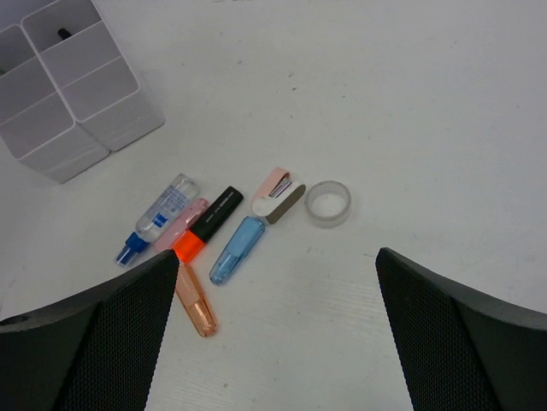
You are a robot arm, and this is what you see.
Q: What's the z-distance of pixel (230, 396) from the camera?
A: 32.6 cm
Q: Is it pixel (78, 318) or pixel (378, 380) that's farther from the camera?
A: pixel (378, 380)
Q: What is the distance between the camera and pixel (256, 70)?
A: 49.6 cm
